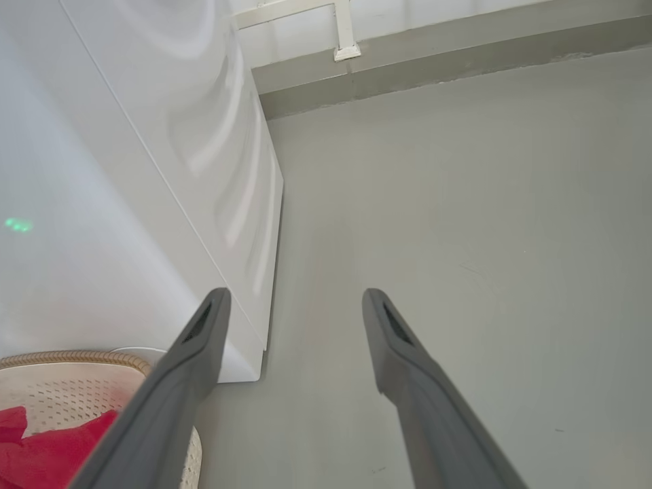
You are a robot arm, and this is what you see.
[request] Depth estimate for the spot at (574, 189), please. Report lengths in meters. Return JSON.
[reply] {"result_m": 0.590}
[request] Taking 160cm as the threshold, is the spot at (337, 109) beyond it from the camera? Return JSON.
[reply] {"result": false}
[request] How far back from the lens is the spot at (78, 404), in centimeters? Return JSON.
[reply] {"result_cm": 38.3}
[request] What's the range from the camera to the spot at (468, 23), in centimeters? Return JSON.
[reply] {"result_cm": 102.6}
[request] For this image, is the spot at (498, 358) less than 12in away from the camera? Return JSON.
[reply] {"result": false}
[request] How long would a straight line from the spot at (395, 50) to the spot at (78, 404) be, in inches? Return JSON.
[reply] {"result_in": 42.5}
